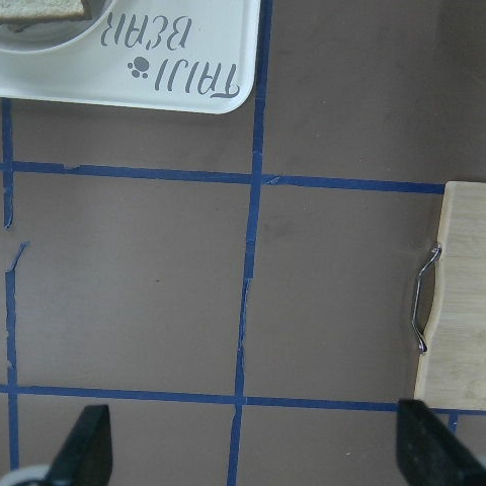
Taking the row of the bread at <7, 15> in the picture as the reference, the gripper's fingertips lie below it.
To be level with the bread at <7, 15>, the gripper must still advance 26.9cm.
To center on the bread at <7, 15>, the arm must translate left.
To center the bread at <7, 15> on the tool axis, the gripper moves 19.2cm to the left and 22.5cm up.
